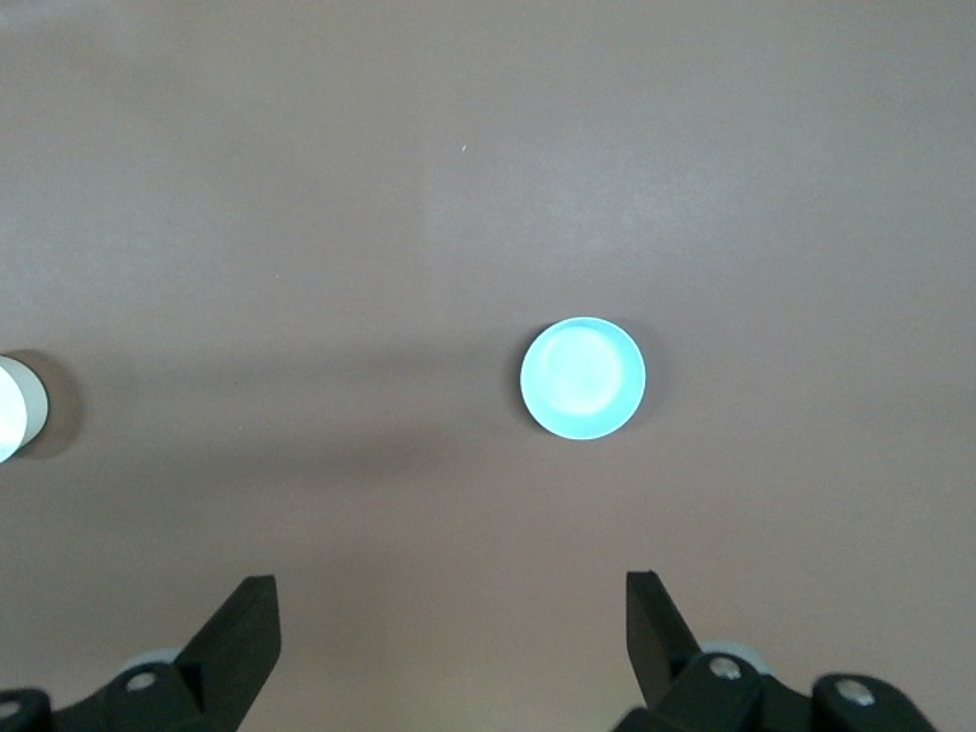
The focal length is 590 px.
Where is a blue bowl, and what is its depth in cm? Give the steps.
Position in the image: (581, 378)
Edge pixels: (519, 378), (647, 378)
Apparent span = 647 − 519 = 128 px
True span ≈ 12.6 cm
Depth = focal length × true span ÷ apparent span = 590 × 12.6 ÷ 128 = 58.1 cm
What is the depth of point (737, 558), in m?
0.643
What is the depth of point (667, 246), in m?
0.591
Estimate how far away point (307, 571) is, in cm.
65.4
